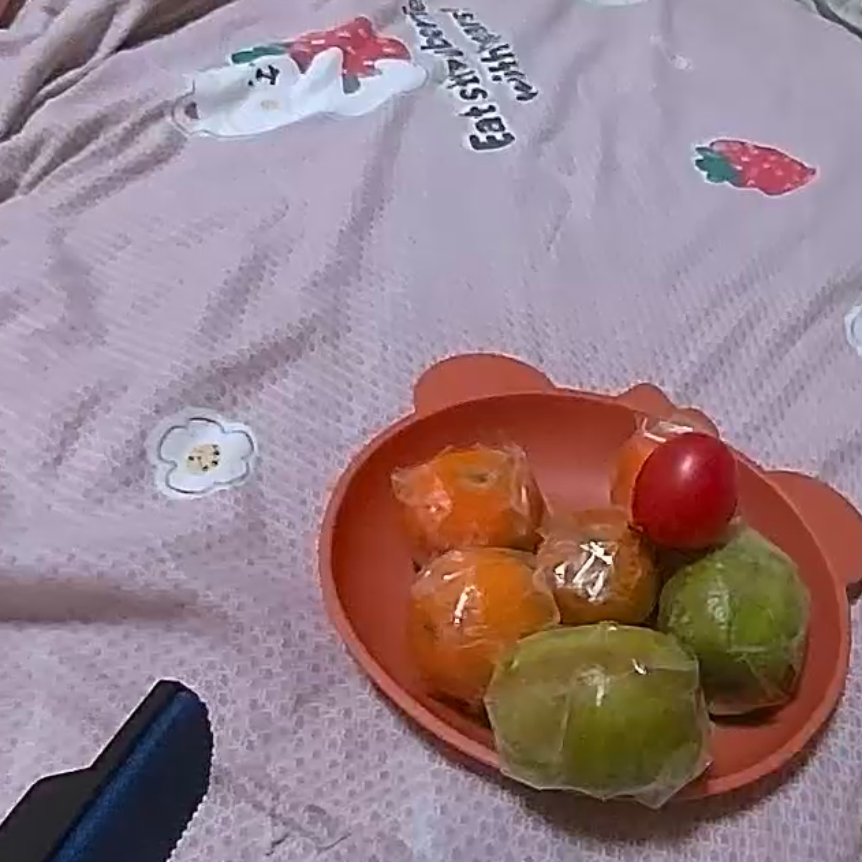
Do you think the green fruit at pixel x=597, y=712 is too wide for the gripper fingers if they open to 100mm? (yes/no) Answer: No
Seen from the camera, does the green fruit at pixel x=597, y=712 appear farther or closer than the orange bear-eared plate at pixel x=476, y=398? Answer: Closer
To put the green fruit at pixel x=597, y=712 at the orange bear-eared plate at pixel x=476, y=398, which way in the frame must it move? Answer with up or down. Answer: Up
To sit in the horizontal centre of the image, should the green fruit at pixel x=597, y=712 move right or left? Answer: Left
